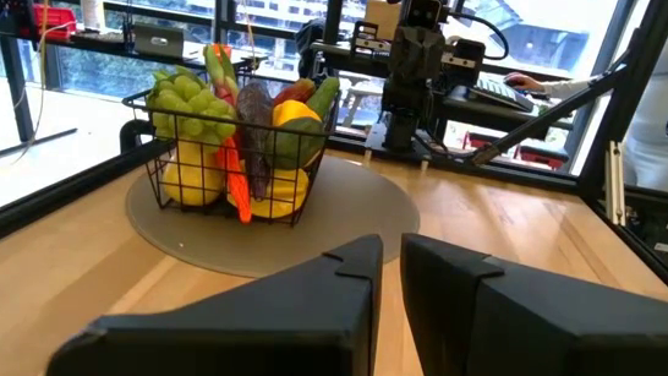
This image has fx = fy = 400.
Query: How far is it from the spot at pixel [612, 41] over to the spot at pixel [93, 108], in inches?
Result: Around 172.2in.
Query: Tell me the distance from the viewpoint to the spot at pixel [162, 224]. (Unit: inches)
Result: Close to 17.5in.
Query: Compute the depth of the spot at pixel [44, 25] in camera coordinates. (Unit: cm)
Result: Depth: 212.6cm.
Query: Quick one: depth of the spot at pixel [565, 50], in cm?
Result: I'd say 309.0cm.
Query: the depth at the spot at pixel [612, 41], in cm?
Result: The spot at pixel [612, 41] sits about 295.4cm away.
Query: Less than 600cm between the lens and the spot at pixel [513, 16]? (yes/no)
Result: yes
